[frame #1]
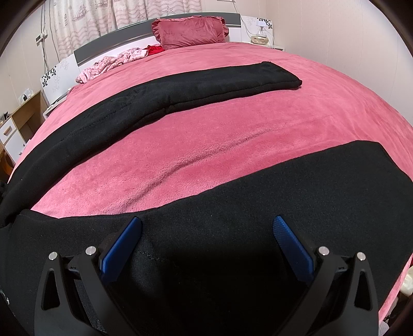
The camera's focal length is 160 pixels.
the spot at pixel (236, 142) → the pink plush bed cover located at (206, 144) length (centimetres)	2.8
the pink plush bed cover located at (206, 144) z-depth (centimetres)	14.7
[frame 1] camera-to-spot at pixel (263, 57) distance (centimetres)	44.8
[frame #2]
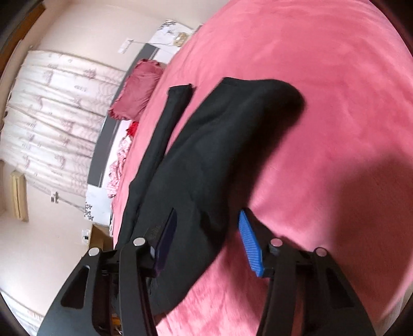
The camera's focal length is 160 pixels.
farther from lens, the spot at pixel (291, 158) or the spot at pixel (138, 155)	spot at pixel (138, 155)
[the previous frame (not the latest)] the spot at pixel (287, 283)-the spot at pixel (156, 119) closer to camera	spot at pixel (287, 283)
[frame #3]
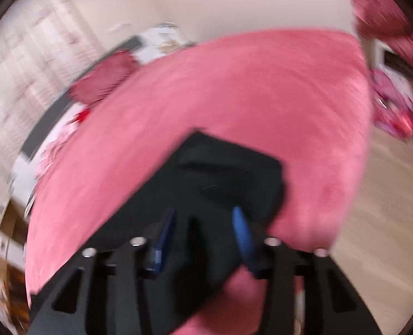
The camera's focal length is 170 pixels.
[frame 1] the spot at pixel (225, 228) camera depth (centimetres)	9.3
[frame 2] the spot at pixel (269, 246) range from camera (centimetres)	6.9
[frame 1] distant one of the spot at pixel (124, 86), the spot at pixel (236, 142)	spot at pixel (124, 86)
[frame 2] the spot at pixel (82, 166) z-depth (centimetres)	151.8
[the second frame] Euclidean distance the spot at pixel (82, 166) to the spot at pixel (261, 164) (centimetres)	212.2
